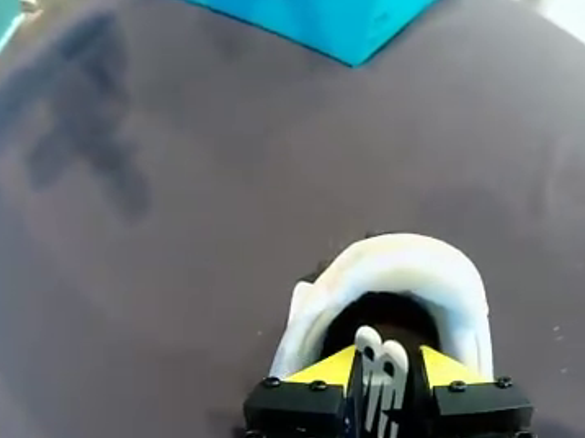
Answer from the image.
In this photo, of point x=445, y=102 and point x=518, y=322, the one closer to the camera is point x=518, y=322.
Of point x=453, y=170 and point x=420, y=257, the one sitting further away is point x=453, y=170.
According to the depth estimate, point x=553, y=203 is 22.0 centimeters from the camera.
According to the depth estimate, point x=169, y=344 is 19.9 centimeters from the camera.
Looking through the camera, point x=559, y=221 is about 21.4 centimeters away.
